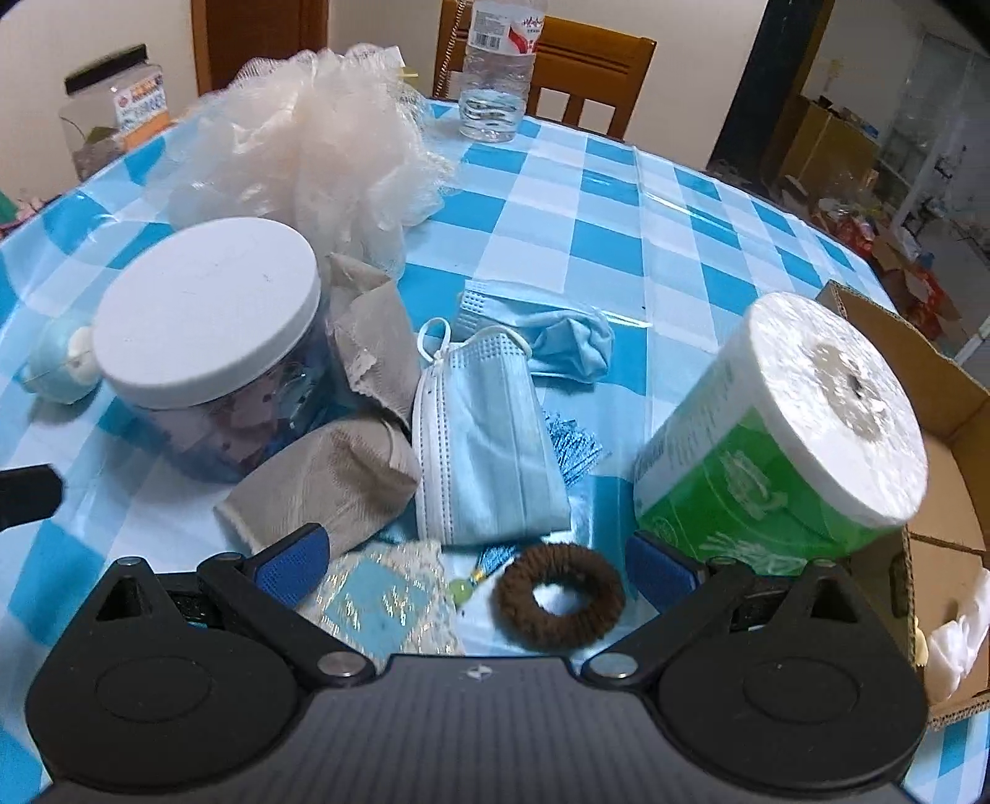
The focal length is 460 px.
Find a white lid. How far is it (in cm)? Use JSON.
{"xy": [218, 300], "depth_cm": 14.2}
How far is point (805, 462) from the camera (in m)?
0.105
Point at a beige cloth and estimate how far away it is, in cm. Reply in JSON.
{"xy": [348, 475], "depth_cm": 15.8}
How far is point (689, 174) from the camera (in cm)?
45.1
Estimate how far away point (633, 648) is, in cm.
6.5
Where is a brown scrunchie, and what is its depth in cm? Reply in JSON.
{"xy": [568, 565], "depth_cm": 16.6}
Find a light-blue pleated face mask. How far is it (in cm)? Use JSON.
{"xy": [568, 336], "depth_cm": 21.6}
